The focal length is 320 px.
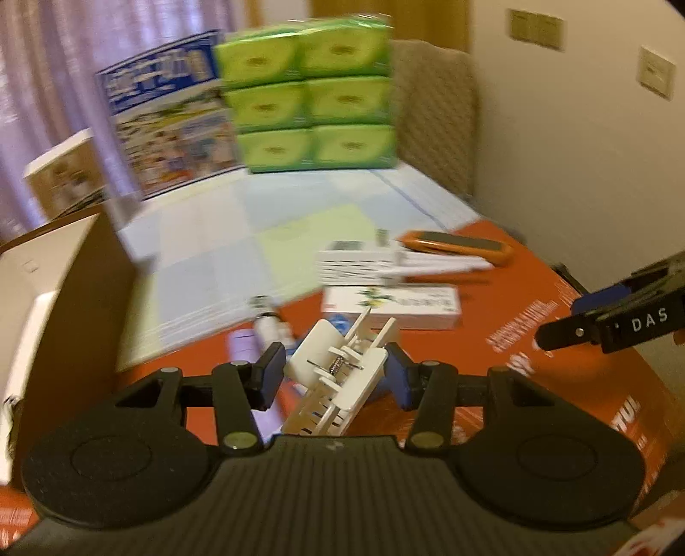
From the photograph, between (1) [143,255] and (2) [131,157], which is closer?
(1) [143,255]

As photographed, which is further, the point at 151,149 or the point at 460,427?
the point at 151,149

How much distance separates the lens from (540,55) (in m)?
0.54

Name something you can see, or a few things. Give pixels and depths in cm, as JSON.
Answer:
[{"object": "red board", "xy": [492, 342], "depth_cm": 27.5}, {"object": "white clip", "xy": [342, 377], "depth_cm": 14.9}]

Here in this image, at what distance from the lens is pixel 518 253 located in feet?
1.17

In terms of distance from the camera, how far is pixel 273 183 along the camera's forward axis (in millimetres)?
521

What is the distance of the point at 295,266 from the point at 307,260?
17 millimetres

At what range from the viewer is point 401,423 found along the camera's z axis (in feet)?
0.77

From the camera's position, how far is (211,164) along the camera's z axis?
1.806 ft

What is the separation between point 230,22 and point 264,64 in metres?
0.98

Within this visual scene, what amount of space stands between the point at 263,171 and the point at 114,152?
29.4cm

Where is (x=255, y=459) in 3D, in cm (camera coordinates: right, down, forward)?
(-1.6, 3.8, 5.4)

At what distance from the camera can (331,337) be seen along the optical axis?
0.16m

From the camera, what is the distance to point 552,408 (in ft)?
0.20

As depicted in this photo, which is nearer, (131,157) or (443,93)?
(131,157)

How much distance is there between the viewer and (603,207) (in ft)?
1.88

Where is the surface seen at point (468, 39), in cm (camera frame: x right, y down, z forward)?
(39.1, -67.9, 69.4)

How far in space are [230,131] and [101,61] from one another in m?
1.04
